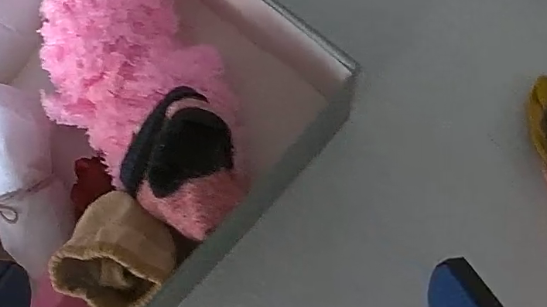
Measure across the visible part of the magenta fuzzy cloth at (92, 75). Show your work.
Real size ≈ 8.9 cm
Edge pixels: (45, 109), (177, 15)
Size in pixels = sqrt((177 - 45)^2 + (109 - 15)^2) = 162 px
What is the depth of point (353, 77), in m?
0.180
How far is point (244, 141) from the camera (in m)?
0.275
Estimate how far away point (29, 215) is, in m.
0.248
